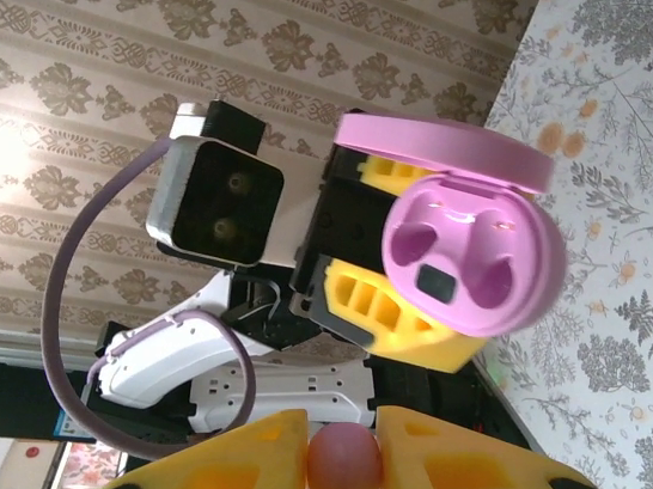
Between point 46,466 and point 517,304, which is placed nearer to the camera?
point 517,304

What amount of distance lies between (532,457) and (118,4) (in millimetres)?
685

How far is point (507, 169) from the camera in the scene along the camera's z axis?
0.094 meters

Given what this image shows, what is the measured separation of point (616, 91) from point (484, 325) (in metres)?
0.461

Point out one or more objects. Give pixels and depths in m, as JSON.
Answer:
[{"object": "open case", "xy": [465, 261], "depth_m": 0.125}]

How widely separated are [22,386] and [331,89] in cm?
75.7

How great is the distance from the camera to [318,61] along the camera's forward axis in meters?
0.664

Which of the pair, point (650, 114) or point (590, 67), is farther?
point (590, 67)

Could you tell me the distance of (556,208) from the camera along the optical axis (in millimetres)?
506

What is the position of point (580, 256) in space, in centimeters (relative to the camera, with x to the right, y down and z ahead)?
(25.7, 1.2, 46.3)

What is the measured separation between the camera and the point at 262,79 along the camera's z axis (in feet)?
2.170

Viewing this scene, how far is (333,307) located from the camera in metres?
0.173

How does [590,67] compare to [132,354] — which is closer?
[132,354]

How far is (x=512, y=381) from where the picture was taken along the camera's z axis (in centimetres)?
51.6

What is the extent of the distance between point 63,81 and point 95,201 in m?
0.527

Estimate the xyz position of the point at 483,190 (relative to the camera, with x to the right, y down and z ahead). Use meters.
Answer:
(0.042, -0.014, 0.122)

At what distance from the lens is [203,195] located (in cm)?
16.8

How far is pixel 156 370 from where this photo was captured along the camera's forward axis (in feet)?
1.317
